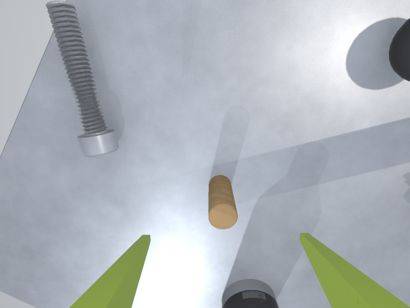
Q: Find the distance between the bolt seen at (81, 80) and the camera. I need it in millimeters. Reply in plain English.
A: The bolt seen at (81, 80) appears at a camera distance of 178 millimeters.
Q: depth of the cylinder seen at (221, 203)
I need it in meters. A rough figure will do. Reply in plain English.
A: Relative to the camera, the cylinder seen at (221, 203) sits at a depth of 0.17 meters.
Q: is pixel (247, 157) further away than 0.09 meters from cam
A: yes
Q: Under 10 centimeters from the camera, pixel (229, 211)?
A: no
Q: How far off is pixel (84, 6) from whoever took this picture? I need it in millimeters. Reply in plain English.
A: The depth of pixel (84, 6) is 182 millimeters.
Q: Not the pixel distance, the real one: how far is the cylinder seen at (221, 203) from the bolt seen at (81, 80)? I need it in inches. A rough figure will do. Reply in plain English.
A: A string stretched from the cylinder seen at (221, 203) to the bolt seen at (81, 80) would measure 6 inches.
